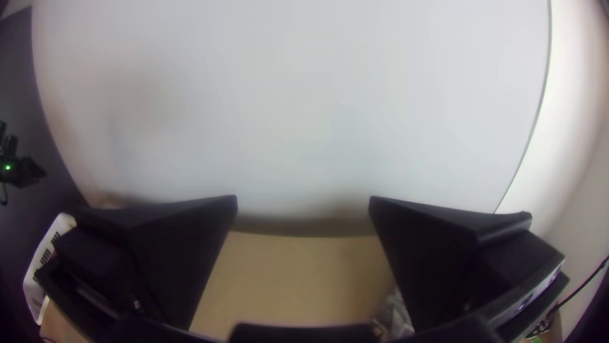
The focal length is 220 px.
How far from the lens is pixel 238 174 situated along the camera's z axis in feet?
1.861

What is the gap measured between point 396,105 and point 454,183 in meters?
0.328

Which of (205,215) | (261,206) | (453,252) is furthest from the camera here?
(261,206)

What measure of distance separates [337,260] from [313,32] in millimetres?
464

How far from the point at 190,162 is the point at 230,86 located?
0.273 metres

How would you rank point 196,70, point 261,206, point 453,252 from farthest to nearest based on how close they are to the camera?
point 261,206 → point 196,70 → point 453,252

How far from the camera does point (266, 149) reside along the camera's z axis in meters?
0.516

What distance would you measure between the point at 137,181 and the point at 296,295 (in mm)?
718

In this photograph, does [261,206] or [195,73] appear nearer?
[195,73]

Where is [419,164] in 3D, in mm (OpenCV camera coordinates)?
(290, 48, 498)

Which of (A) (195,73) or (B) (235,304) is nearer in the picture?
(B) (235,304)

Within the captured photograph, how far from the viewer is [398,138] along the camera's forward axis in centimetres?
46.6

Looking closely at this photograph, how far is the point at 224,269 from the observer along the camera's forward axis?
1.350 feet

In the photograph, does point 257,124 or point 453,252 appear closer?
point 453,252

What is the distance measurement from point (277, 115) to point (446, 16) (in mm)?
420

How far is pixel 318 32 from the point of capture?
1.200 ft

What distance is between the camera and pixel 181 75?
43.1cm

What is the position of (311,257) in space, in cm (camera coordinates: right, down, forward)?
(1.3, 24.5, 43.4)

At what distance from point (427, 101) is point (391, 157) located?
159 mm

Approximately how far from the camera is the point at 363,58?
38.4cm

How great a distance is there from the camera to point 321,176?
21.39 inches

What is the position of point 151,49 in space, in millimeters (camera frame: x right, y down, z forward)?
(-377, -237, 397)

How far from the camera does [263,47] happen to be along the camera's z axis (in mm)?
391
